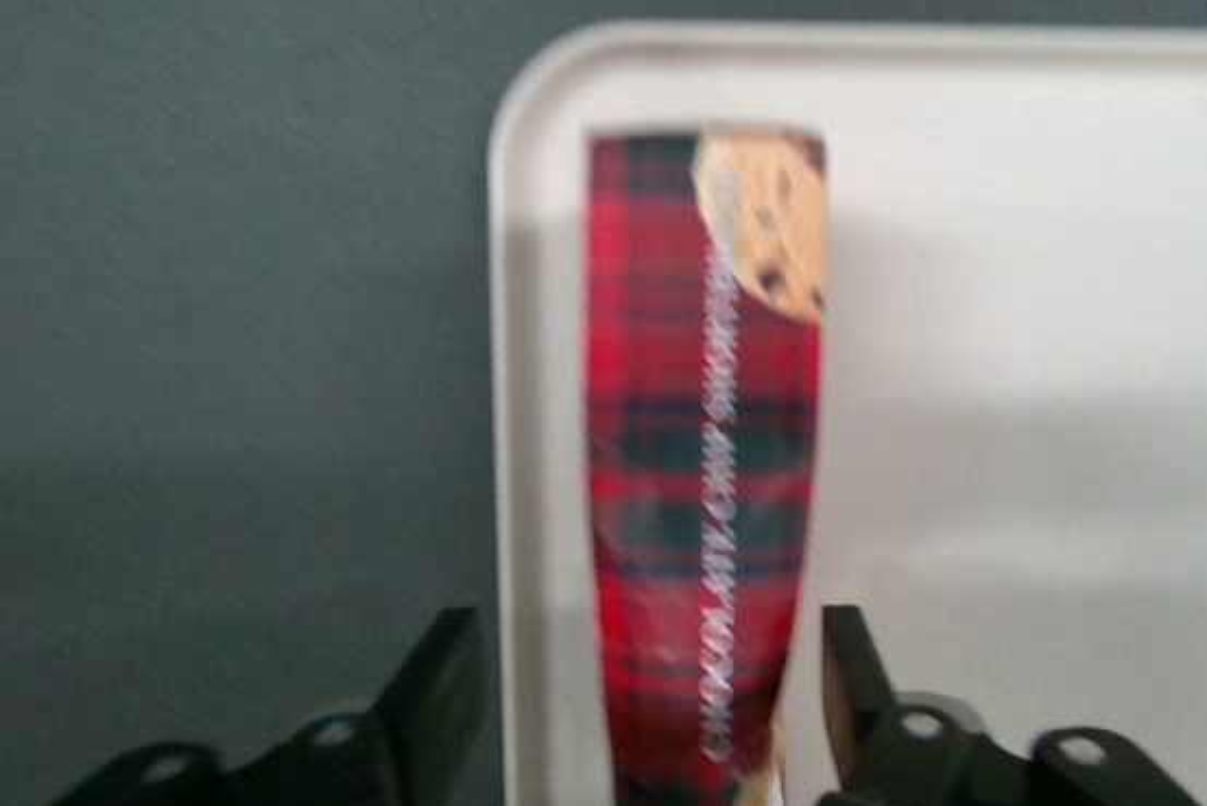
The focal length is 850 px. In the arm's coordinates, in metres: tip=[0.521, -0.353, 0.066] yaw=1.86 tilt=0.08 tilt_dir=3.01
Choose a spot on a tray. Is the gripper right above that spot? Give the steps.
Tray: at (1092, 258)
Going straight down, the gripper lands at: (641, 627)
Error right in the picture ≈ 0.115 m
Error up in the picture ≈ 0.070 m
Picture right, in the arm's axes = (cos(yaw), sin(yaw)) = (cos(1.86), sin(1.86)) = (-0.285, 0.958)
Picture up, in the arm's axes = (-sin(yaw), cos(yaw)) = (-0.958, -0.285)
Move = error right · picture right + error up · picture up = 0.115 · (-0.285, 0.958) + 0.070 · (-0.958, -0.285) = (-0.100, 0.090) m
New position = tip + move = (0.521, -0.353) + (-0.100, 0.090) = (0.421, -0.263) m
Distance to move = √((-0.100)² + 0.090²) = 0.135 m
Lined up (within 0.02 m)? 0.135 ≥ 0.02, so no
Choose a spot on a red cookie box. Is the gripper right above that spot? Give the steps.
Red cookie box: at (712, 477)
Going straight down, the gripper lands at: (641, 627)
Error right in the picture ≈ 0.013 m
Error up in the picture ≈ 0.036 m
Picture right, in the arm's axes = (cos(yaw), sin(yaw)) = (cos(1.86), sin(1.86)) = (-0.285, 0.958)
Picture up, in the arm's axes = (-sin(yaw), cos(yaw)) = (-0.958, -0.285)
Move = error right · picture right + error up · picture up = 0.013 · (-0.285, 0.958) + 0.036 · (-0.958, -0.285) = (-0.038, 0.002) m
New position = tip + move = (0.521, -0.353) + (-0.038, 0.002) = (0.483, -0.351) m
Distance to move = √((-0.038)² + 0.002²) = 0.038 m
Lined up (within 0.02 m)? 0.038 ≥ 0.02, so no
